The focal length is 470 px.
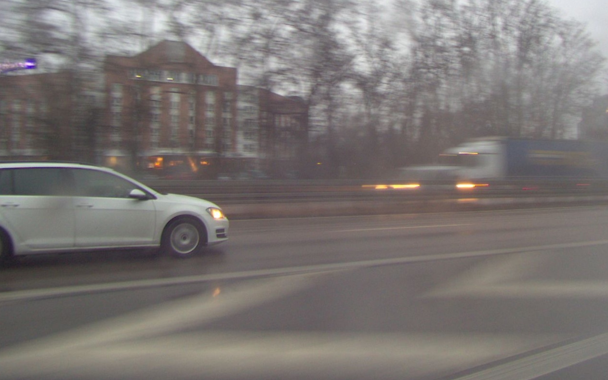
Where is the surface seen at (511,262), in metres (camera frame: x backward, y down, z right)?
(-7.35, 1.07, 3.20)

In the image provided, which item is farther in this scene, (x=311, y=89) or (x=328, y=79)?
(x=311, y=89)

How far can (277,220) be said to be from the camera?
15.1m

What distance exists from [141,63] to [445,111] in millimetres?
27153

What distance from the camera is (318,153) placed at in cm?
4225

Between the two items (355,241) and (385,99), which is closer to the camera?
(355,241)

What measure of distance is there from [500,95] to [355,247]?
5050 cm

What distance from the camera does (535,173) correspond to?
113 feet

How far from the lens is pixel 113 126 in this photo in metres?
34.5

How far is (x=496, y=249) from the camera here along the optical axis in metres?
8.40

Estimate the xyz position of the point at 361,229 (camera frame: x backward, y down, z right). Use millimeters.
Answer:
(-11422, 895, 1375)

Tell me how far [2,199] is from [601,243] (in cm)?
1027

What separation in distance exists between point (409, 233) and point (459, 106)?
3574 centimetres

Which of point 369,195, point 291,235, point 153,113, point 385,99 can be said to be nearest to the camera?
point 291,235

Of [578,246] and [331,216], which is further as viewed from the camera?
[331,216]

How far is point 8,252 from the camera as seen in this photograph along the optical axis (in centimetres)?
643

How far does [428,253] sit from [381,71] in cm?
4438

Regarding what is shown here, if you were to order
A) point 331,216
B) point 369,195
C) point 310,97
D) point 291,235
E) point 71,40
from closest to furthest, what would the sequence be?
point 291,235
point 331,216
point 369,195
point 71,40
point 310,97

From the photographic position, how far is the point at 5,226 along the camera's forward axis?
6.45 metres

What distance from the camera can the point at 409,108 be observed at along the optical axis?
3786 centimetres

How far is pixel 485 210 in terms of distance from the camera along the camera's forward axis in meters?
18.2

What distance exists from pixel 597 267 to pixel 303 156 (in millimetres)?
35856

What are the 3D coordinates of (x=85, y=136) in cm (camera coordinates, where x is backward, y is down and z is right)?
(-3485, -378, -1601)
